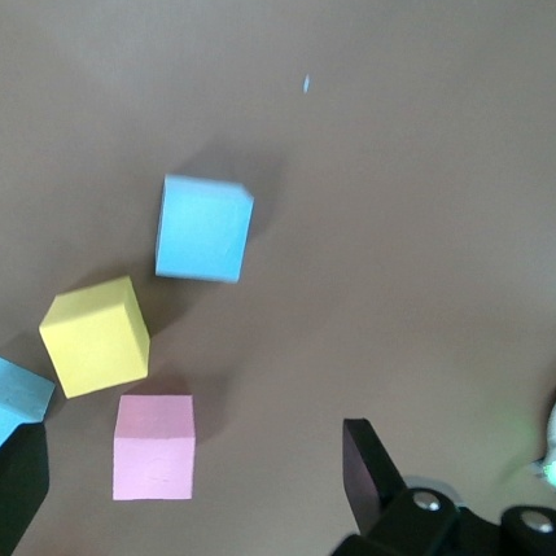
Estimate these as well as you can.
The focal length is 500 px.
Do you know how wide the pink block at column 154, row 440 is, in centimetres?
about 6.2 centimetres

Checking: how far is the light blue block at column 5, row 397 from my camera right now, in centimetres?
about 37.6 centimetres

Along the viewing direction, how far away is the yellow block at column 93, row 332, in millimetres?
about 356 millimetres

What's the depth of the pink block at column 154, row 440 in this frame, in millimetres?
about 383 millimetres

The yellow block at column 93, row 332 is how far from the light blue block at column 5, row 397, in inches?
about 3.6 inches

